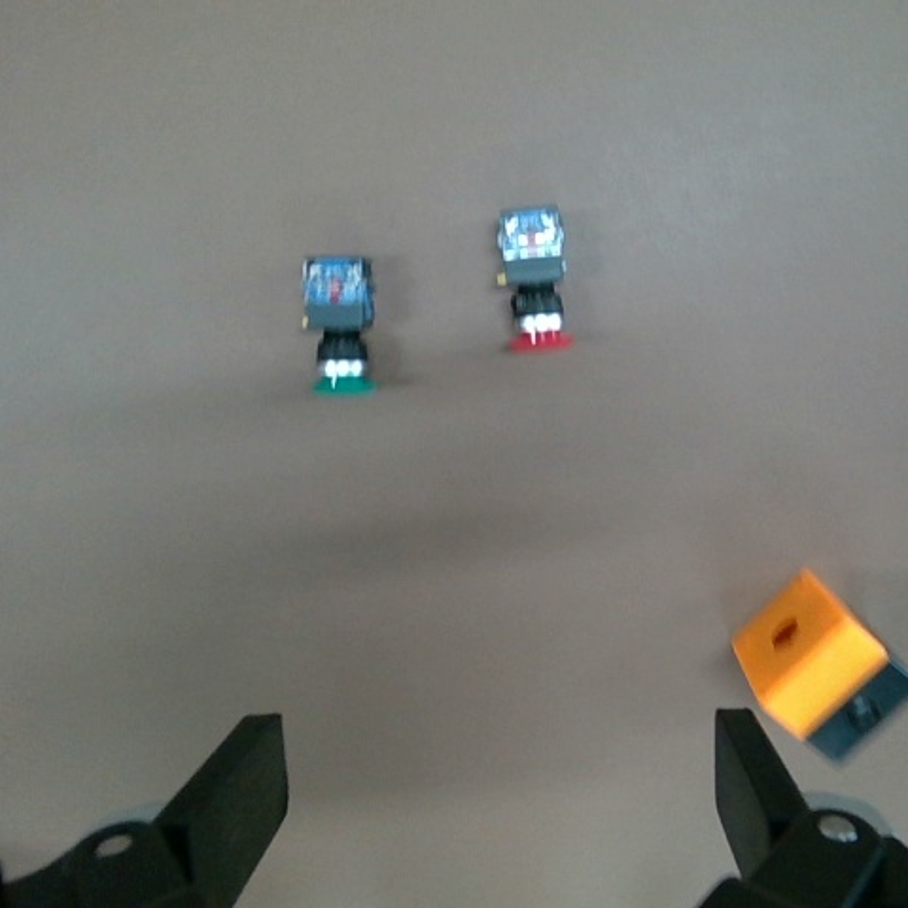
gripper to the green button at pixel 341,322: go left or go right?

Left

For the fingers to point straight at the red button at pixel 540,286, how much horizontal and vertical travel is needed? Round it.

1 cm right, 13 cm up

distance left right from fingers to the orange block? Round it.

16 cm right

How far must the jaws travel forward to reach the level of the orange block? Round it.

24 cm

Measure how far the green button at pixel 341,322 sits above or below the gripper's centerline in the wrist view. Round it.

11 cm up

Approach-axis distance from fingertips to the green button at pixel 341,322, please. Round it.

27 cm

How much distance separates the camera from the red button at pixel 540,286? Round it.

42 cm

